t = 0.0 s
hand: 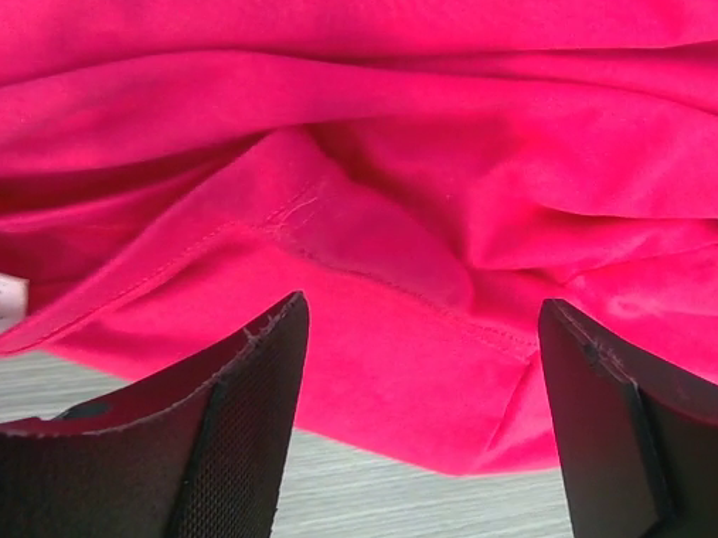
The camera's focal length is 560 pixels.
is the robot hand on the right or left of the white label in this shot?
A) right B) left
A
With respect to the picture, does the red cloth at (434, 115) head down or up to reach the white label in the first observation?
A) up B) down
B
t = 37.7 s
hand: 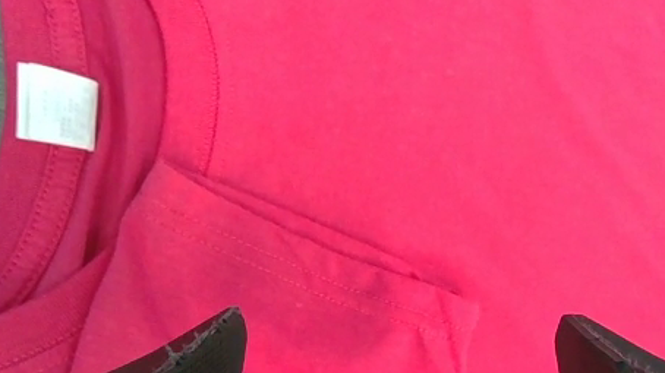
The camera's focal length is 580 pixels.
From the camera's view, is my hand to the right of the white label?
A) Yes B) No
A
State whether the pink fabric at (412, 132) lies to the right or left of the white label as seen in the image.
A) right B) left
A
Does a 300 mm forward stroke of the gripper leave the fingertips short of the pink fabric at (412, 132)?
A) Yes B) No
B
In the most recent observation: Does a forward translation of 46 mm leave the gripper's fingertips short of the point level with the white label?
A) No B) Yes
B
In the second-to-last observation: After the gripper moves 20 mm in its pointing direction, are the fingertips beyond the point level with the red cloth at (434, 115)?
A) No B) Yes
A
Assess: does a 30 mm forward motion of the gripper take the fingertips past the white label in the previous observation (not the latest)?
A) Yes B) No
A
